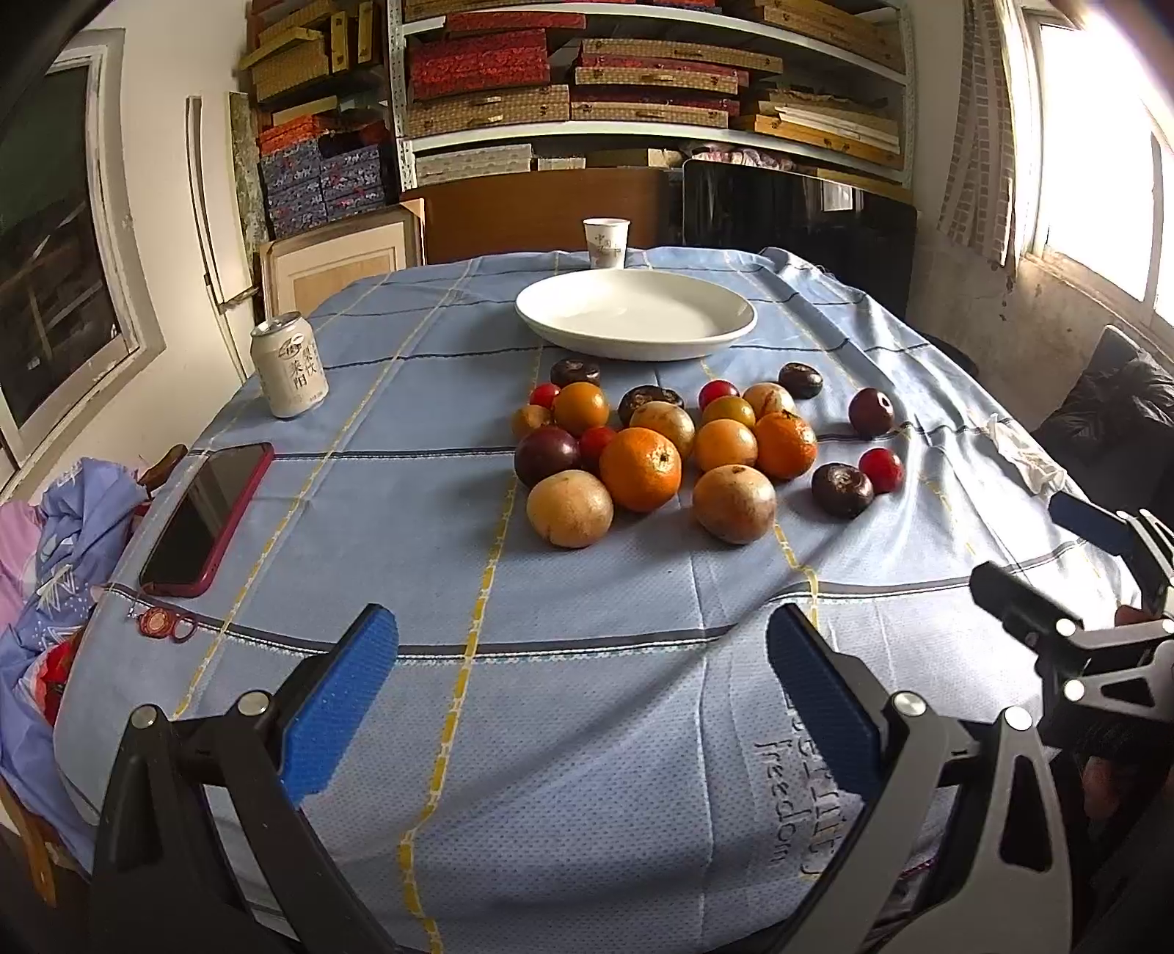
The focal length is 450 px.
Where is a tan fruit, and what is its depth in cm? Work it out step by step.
Position in the image: (569, 508)
Edges: (534, 528), (607, 492)
Size in pixels = sqrt((607 - 534)^2 + (528 - 492)^2) = 81 px
Real size ≈ 4.2 cm
Depth = focal length * real size / size in pixels = 450 * 4.2 / 81 = 23.3 cm
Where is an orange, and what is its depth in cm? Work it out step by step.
Position in the image: (642, 461)
Edges: (619, 431), (662, 504)
Size in pixels = sqrt((662 - 619)^2 + (504 - 431)^2) = 85 px
Real size ≈ 4.6 cm
Depth = focal length * real size / size in pixels = 450 * 4.6 / 85 = 24.4 cm
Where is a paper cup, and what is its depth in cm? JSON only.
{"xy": [605, 233], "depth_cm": 61.6}
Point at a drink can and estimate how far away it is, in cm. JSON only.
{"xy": [283, 349], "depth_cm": 32.4}
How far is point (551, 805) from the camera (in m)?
0.121
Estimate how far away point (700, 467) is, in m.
0.281
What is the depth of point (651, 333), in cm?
45.1
